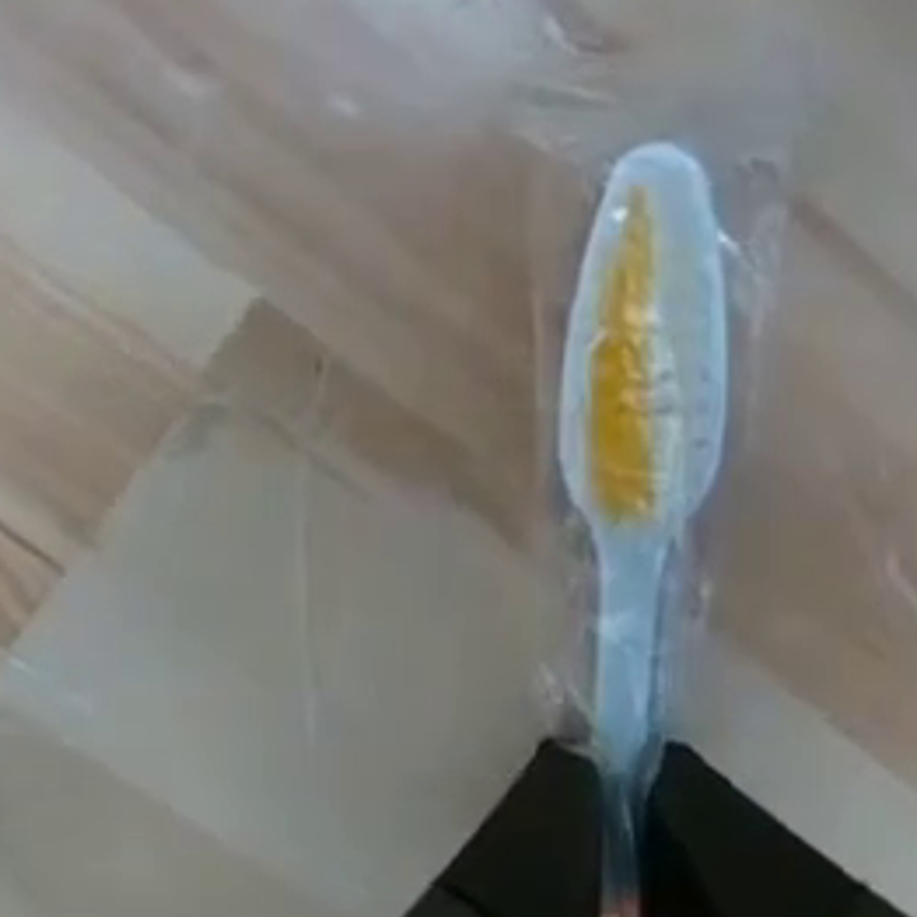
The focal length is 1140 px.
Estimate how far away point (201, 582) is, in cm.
9.1
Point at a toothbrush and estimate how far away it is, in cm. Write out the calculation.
Location: (642, 344)
Edges: (612, 808), (663, 145)
Size in pixels = √((663 − 612)² + (808 − 145)²) = 665 px
Actual size ≈ 5.4 cm
Depth = focal length × actual size ÷ size in pixels = 1140 × 5.4 ÷ 665 = 9.3 cm
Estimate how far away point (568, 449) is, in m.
0.09
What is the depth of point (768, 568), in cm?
9.8
